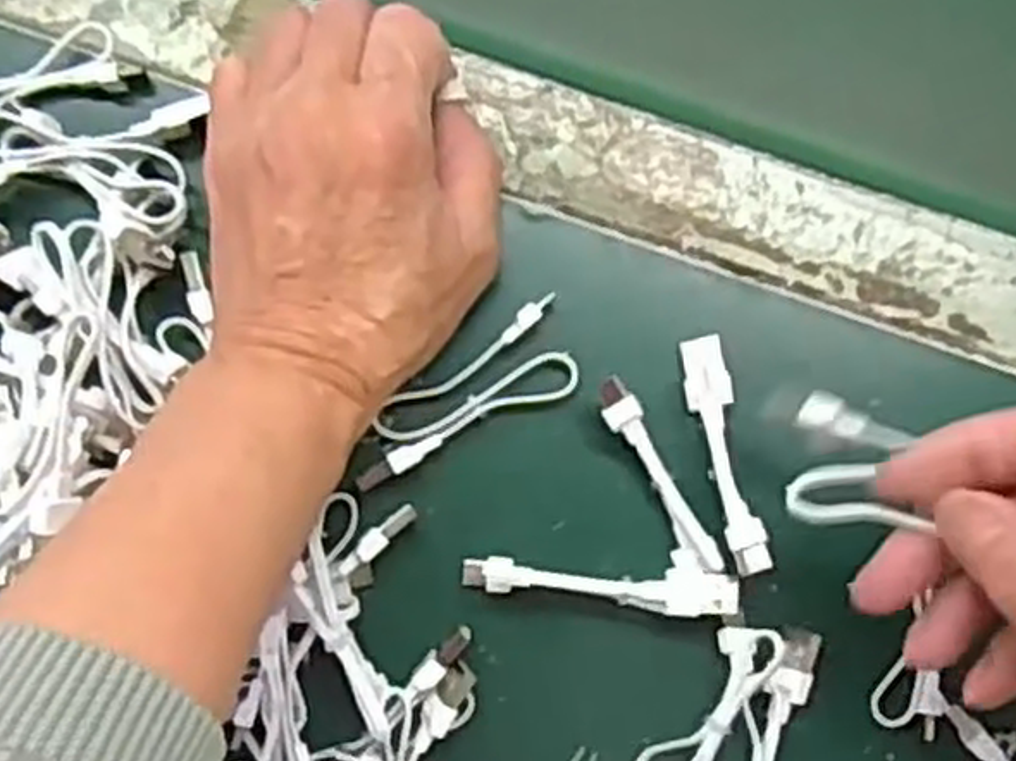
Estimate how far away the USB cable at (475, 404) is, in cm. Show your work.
Opposite edges: (354, 478), (580, 372)
Physical size ≈ 7.8 cm
Apparent size = sqrt((580 - 354)^2 + (478 - 372)^2) = 250 px
Focal length ≈ 1220 px
Depth = focal length * physical size / apparent size = 1220 * 7.8 / 250 = 38.1 cm
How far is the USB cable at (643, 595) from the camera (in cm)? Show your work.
Opposite edges: (462, 580), (739, 597)
Physical size ≈ 8.5 cm
Apparent size = sqrt((739 - 462)^2 + (597 - 580)^2) = 278 px
Depth = focal length * physical size / apparent size = 1220 * 8.5 / 278 = 37.3 cm
